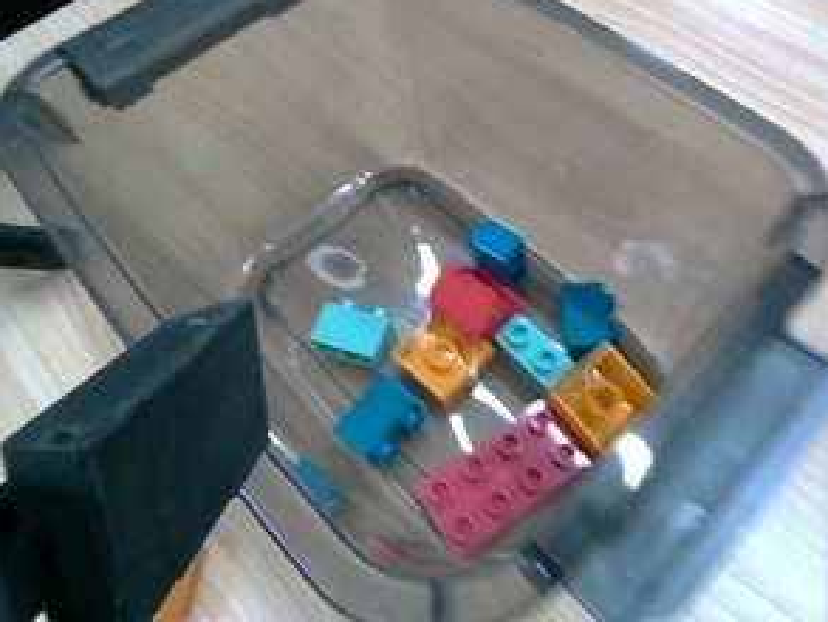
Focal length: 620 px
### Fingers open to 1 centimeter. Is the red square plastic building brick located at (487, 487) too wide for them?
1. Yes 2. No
1

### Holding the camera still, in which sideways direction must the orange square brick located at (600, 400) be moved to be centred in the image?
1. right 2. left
2

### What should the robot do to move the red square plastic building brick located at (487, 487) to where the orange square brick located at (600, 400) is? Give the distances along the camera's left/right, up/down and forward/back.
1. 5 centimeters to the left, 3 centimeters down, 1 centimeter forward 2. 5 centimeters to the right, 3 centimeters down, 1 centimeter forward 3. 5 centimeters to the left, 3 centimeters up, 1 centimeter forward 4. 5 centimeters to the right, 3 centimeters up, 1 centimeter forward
4

